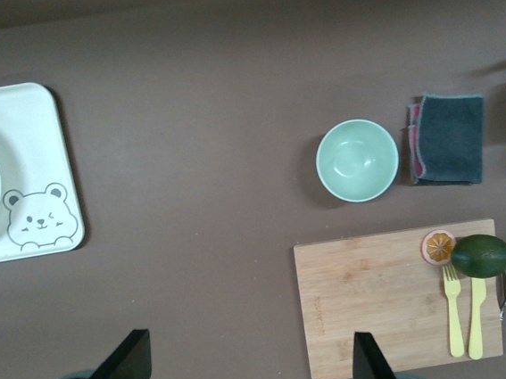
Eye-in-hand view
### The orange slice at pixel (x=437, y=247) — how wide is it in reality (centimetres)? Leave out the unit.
5.3

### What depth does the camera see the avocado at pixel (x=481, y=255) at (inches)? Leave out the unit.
19.7

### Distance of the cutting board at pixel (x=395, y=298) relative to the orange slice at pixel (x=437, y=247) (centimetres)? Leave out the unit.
10.7

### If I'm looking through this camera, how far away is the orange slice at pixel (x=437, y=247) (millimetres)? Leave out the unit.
554

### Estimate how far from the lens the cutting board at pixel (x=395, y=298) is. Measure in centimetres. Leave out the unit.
56.7

